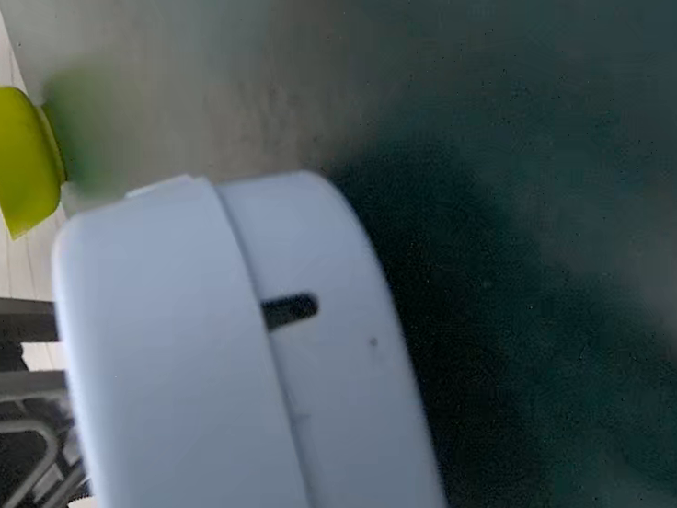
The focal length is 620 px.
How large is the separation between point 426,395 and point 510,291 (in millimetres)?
31

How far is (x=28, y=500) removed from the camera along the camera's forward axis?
136 mm

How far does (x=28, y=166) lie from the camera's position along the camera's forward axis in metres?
0.393

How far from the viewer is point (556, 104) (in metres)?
0.068

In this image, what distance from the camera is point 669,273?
0.064 meters

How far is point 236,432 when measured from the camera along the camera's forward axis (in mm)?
69

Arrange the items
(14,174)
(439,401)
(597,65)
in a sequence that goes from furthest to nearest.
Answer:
(14,174) > (439,401) > (597,65)

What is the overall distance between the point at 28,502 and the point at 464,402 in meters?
0.105

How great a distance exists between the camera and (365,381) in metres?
0.076

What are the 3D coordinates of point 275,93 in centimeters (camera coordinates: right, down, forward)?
(-1.3, -2.8, 11.6)

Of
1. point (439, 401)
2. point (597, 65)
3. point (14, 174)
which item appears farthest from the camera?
point (14, 174)

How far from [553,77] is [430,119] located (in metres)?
0.020

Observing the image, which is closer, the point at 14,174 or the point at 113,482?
the point at 113,482

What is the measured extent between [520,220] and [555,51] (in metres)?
0.019

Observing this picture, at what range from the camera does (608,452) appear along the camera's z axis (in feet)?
0.257

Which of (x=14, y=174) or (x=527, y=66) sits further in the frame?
(x=14, y=174)

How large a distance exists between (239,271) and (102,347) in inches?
0.73

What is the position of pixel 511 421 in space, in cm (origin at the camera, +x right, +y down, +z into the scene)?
(2.3, 2.2, 9.1)

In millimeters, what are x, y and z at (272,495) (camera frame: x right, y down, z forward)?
(-8, 25, 69)

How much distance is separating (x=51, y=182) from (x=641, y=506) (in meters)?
0.416

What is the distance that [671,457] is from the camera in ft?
0.234

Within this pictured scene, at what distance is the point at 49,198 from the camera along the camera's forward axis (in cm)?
41.7

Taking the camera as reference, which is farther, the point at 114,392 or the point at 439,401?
the point at 439,401
